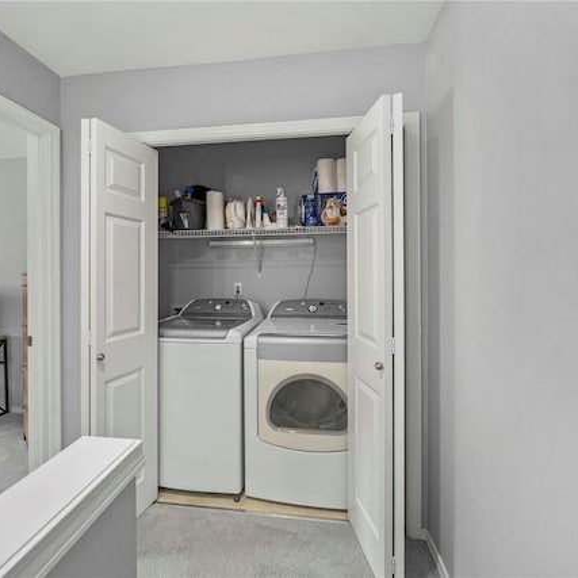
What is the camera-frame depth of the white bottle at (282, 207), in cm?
248.2
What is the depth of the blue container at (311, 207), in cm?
241.8
